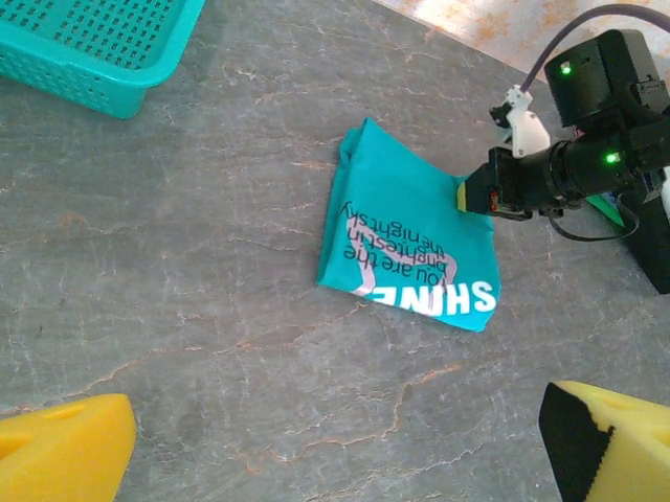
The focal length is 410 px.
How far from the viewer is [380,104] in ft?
1.75

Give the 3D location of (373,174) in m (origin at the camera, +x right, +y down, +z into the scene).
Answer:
(0.047, -0.084, 0.445)

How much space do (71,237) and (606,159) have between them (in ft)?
1.46

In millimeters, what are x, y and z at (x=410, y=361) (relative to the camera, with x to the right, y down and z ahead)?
(84, 113, 427)

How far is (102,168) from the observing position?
1.195ft

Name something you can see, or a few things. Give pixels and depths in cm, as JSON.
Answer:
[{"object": "teal tee", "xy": [403, 241], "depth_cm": 43.0}]

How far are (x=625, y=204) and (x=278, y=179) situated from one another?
51.8 cm

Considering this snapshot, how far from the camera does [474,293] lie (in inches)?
17.34

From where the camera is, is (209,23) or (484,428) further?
(209,23)

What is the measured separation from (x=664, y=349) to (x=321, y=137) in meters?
0.59

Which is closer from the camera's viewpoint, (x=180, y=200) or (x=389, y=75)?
(x=180, y=200)

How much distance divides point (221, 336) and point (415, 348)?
0.20 metres

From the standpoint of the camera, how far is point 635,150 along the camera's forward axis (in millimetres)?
308

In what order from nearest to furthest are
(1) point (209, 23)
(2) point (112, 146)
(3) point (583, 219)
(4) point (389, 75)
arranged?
(2) point (112, 146) → (1) point (209, 23) → (4) point (389, 75) → (3) point (583, 219)

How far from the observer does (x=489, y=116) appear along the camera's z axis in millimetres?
617

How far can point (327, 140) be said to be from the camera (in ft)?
1.56

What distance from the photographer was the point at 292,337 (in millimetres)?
385

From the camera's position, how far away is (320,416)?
37.1 centimetres
